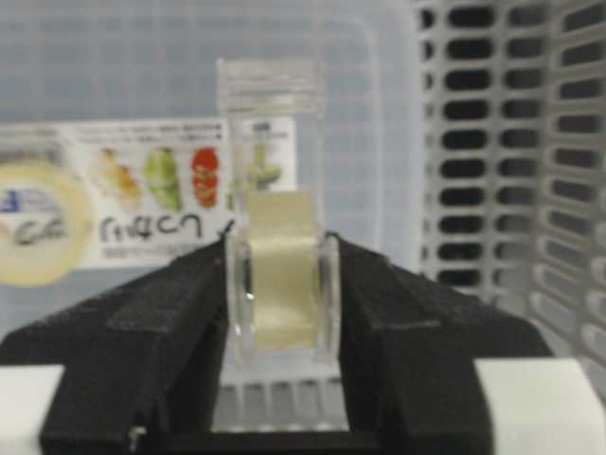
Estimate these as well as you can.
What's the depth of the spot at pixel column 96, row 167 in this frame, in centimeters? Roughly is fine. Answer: Approximately 22 cm
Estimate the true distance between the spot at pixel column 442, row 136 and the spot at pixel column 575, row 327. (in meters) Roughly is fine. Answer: Approximately 0.11 m
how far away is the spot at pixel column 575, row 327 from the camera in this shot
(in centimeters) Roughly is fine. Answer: Approximately 28 cm
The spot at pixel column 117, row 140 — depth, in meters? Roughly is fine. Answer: Approximately 0.22 m
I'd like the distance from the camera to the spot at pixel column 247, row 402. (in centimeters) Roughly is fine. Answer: Approximately 30 cm
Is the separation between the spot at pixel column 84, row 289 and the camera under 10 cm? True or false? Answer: False
